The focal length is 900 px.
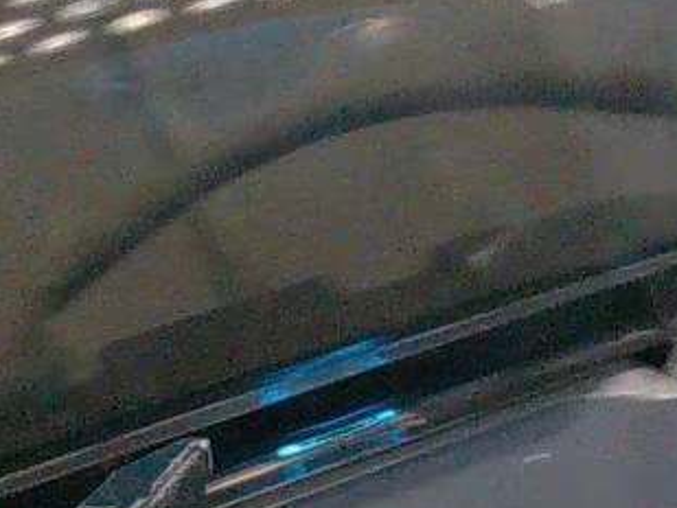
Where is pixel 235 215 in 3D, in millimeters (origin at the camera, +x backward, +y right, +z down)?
(-310, -35, -12)

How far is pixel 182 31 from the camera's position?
29.3 centimetres

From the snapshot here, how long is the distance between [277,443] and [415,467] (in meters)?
0.048

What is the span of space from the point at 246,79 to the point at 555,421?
0.150 metres

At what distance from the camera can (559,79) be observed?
0.329m

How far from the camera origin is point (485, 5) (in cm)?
31.7

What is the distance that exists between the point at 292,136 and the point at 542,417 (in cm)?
12.5

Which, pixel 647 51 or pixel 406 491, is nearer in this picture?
pixel 406 491

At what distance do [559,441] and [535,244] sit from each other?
3.27 inches

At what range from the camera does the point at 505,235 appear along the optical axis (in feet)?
1.104

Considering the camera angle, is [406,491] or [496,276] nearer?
[406,491]

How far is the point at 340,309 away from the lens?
0.328 m

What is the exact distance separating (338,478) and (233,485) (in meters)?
0.033

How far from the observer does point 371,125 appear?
315mm

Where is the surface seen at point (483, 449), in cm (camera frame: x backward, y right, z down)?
(-28.1, 4.6, 6.3)

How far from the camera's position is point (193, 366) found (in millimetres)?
318

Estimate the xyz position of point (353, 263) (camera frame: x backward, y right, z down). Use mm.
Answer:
(-325, 6, 4)

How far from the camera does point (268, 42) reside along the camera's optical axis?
0.300m

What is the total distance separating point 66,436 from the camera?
0.304m

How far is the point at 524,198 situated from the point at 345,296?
76mm

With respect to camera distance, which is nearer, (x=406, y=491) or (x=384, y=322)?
(x=406, y=491)
